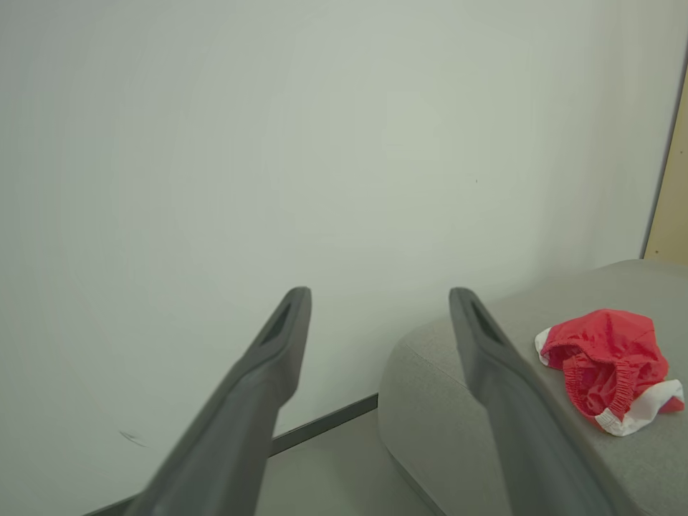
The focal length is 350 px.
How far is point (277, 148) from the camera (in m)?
0.682
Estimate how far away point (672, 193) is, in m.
1.516
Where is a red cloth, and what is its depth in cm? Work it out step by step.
Location: (602, 346)
Edge pixels: (565, 387), (654, 329)
Span in pixels = sqrt((654 - 565)^2 + (387 - 329)^2) = 106 px
Physical span ≈ 15.2 cm
Distance from the camera = focal length * physical span / span in pixels = 350 * 15.2 / 106 = 50.2 cm
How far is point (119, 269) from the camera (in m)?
0.586
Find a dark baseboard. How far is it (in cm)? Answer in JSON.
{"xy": [309, 431], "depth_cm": 89.6}
